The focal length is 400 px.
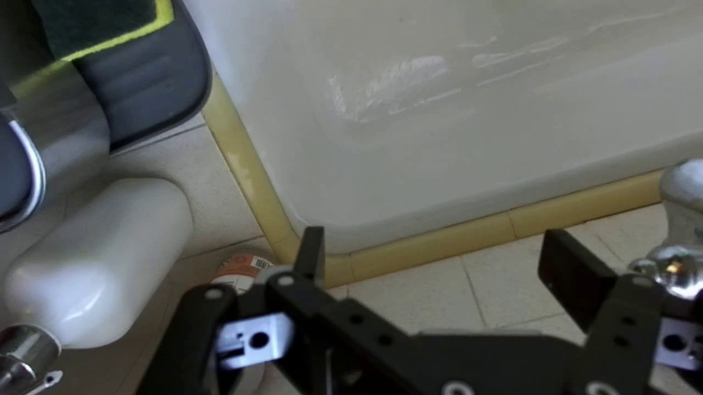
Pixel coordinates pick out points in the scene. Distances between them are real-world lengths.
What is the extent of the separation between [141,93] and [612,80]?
0.429 metres

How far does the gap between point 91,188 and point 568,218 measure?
410 millimetres

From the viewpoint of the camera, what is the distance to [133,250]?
0.882 feet

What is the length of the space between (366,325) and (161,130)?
0.235 m

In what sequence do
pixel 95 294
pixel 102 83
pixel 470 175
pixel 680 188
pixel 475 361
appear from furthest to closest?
pixel 470 175 → pixel 102 83 → pixel 95 294 → pixel 680 188 → pixel 475 361

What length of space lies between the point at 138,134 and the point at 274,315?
0.219 m

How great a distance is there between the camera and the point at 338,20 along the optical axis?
1.421 feet

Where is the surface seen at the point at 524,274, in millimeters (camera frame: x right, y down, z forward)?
(134, 60, 319)

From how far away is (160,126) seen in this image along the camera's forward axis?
27.0 centimetres

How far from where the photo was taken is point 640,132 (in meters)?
0.357

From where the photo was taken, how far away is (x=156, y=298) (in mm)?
400

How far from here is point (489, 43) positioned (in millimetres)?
436

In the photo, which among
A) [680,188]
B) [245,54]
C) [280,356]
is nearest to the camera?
[280,356]

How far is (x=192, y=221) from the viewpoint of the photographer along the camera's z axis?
0.350m

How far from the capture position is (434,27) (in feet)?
1.418

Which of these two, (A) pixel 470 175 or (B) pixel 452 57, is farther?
(B) pixel 452 57

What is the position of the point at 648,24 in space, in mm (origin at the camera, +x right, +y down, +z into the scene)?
(307, -182, 421)

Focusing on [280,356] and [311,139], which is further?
[311,139]

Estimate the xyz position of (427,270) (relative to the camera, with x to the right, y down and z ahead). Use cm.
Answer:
(6.6, 6.5, 36.4)

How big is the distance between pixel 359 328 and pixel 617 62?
0.464 meters

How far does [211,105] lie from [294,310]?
0.257 meters

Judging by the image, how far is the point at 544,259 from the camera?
0.158m

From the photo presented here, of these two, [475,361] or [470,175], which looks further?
[470,175]
